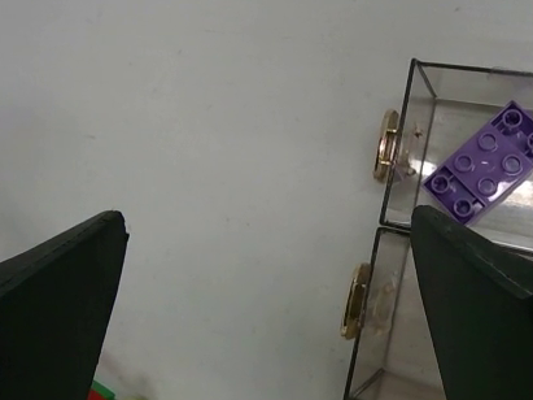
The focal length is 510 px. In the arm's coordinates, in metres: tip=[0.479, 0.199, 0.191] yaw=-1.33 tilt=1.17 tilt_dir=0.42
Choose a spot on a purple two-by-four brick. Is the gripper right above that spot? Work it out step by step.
Purple two-by-four brick: pixel (511, 146)
Going straight down, the gripper lands at: (389, 252)
Gap right in the image ≈ 0.070 m
Gap up in the image ≈ 0.048 m
Image right, in the arm's axes = (cos(yaw), sin(yaw)) = (cos(-1.33), sin(-1.33)) = (0.238, -0.971)
Image up, in the arm's axes = (-sin(yaw), cos(yaw)) = (0.971, 0.238)
Move = gap right × image right + gap up × image up = 0.070 × (0.238, -0.971) + 0.048 × (0.971, 0.238) = (0.063, -0.057) m
Goal = tip + move = (0.479, 0.199) + (0.063, -0.057) = (0.542, 0.142) m
Distance to move = √(0.063² + (-0.057)²) = 0.085 m
Lined up (within 0.02 m)? 0.085 ≥ 0.02, so no
